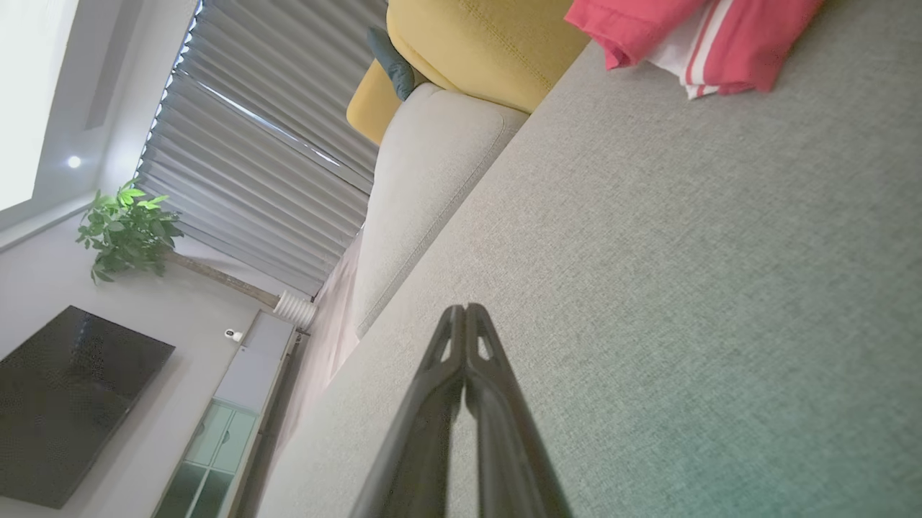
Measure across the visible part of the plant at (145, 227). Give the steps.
Actual size ≈ 75.9 cm
Opposite edges: (88, 249), (178, 215)
Size in the image = sqrt((178 - 88)^2 + (249 - 215)^2) = 96 px
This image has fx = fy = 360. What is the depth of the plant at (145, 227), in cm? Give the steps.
Distance from the camera = focal length * actual size / size in the image = 360 * 75.9 / 96 = 284.6 cm
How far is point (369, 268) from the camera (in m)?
0.77
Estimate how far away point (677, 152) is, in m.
0.18
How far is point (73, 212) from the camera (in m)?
2.99
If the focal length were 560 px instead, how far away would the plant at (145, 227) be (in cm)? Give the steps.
Distance from the camera = focal length * actual size / size in the image = 560 * 75.9 / 96 = 442.8 cm
